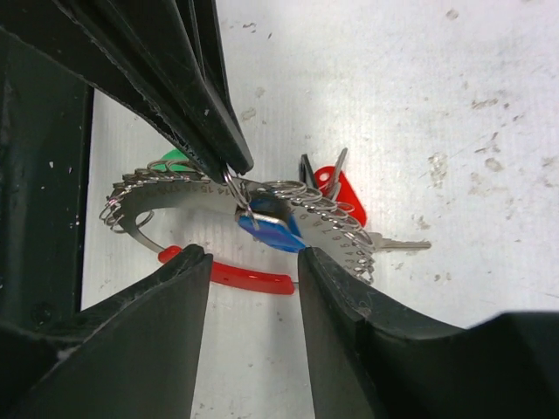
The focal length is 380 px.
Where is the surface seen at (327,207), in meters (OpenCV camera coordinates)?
(0.022, -0.001, 0.175)

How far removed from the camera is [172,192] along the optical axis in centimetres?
18.0

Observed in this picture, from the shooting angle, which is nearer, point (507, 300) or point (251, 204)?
point (251, 204)

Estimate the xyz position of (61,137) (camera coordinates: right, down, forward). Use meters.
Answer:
(-0.150, -0.050, 0.253)

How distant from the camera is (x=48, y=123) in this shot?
0.25 meters

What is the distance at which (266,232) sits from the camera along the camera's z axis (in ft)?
0.57

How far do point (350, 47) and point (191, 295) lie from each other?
0.20 m

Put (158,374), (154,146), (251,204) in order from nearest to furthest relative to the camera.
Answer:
(158,374) < (251,204) < (154,146)

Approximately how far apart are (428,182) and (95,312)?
8.09 inches

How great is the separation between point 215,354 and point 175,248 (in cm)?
7.0

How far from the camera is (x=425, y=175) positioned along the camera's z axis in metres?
0.24

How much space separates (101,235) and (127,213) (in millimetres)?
73

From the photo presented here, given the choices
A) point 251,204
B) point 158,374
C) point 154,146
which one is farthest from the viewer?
point 154,146

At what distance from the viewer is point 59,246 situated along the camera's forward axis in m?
0.24

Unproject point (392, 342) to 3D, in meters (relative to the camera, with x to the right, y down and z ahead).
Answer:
(0.015, 0.018, 0.052)

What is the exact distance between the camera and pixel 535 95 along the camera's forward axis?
0.779 ft

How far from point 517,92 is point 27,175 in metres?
0.32

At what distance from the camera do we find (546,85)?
0.780ft

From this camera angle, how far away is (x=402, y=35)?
247 mm

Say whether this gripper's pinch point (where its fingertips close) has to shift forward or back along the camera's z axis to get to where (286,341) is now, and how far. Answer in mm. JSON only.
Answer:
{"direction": "forward", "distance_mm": 81}

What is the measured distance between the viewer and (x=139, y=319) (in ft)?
0.25

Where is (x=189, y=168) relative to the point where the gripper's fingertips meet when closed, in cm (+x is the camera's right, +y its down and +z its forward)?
(-3.0, -3.6, 2.2)

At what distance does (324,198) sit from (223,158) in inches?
2.32

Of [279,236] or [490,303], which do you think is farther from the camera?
[490,303]

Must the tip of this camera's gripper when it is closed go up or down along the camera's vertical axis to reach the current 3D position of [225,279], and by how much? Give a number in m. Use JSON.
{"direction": "down", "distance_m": 0.025}

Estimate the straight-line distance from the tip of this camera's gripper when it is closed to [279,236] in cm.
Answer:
2.8

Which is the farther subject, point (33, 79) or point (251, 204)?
point (33, 79)
